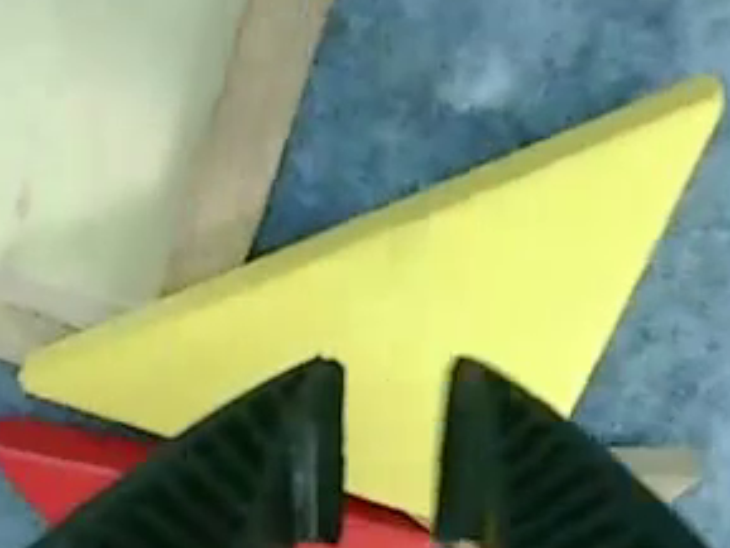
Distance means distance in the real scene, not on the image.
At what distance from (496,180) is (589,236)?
0.045ft

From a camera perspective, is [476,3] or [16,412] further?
[16,412]

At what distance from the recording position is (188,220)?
14.5 centimetres

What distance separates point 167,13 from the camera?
137mm

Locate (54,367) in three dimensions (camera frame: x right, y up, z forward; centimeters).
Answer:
(-4.0, -1.2, 15.0)

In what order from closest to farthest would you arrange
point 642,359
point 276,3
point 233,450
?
point 233,450, point 276,3, point 642,359

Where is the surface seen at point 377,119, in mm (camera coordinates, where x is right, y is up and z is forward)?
(2, 20, 144)

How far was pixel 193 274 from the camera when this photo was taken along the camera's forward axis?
14.8cm

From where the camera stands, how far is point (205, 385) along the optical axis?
150mm

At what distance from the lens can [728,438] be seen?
0.165 meters

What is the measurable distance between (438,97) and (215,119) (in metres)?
0.028

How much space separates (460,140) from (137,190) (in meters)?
0.042

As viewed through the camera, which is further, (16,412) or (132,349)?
(16,412)

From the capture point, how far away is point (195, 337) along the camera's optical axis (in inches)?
5.75

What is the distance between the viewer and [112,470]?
166mm

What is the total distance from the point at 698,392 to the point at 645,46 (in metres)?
0.052

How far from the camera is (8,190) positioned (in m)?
0.150

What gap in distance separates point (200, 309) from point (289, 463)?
0.039 m

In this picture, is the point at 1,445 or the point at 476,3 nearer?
the point at 476,3

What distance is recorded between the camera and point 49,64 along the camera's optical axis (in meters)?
0.142

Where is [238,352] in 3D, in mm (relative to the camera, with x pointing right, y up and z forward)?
(-16, -10, 147)

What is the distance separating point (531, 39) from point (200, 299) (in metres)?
0.053

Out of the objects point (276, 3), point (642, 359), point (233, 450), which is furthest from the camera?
point (642, 359)
